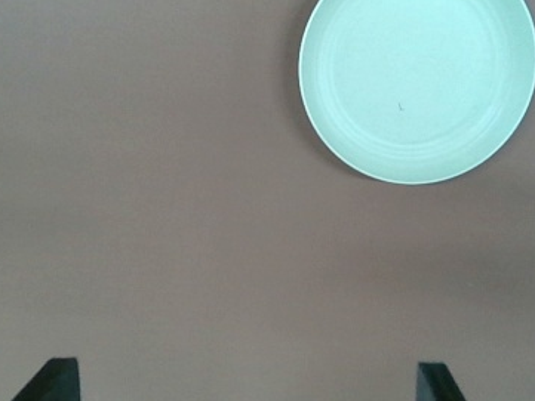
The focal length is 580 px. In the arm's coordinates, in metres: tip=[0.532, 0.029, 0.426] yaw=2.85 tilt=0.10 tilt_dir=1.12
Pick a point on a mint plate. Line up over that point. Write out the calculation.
Mint plate: at (418, 62)
Where the gripper would land: (282, 133)
Gap right in the image ~ 0.134 m
Gap up in the image ~ 0.069 m
Image right, in the arm's axes = (cos(yaw), sin(yaw)) = (cos(2.85), sin(2.85)) = (-0.958, 0.287)
Image up, in the arm's axes = (-sin(yaw), cos(yaw)) = (-0.287, -0.958)
Move = gap right * image right + gap up * image up = 0.134 * (-0.958, 0.287) + 0.069 * (-0.287, -0.958) = (-0.148, -0.028) m
New position = tip + move = (0.532, 0.029) + (-0.148, -0.028) = (0.384, 0.001) m
Length of the move = sqrt((-0.148)**2 + (-0.028)**2) = 0.151 m
Lined up already (within 0.02 m)? 0.151 >= 0.02, so no
